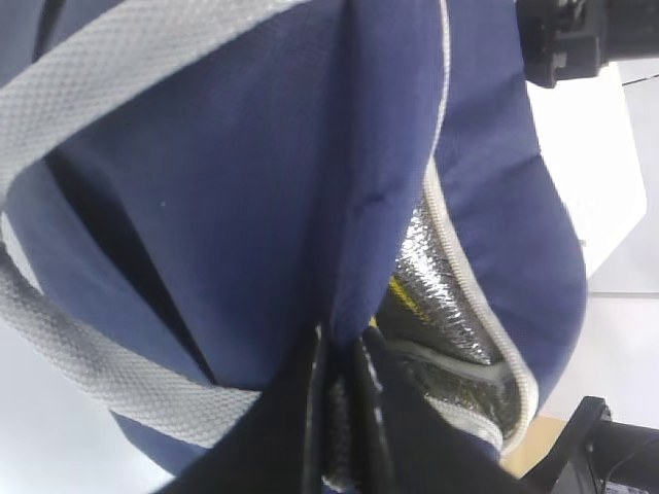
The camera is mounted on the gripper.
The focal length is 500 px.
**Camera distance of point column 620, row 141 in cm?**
74.0 cm

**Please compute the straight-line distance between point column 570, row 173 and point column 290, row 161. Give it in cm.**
58.6 cm

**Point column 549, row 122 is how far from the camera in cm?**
59.0 cm

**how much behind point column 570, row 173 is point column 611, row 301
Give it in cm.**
41.0 cm

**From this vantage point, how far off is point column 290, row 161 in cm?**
11.9 cm

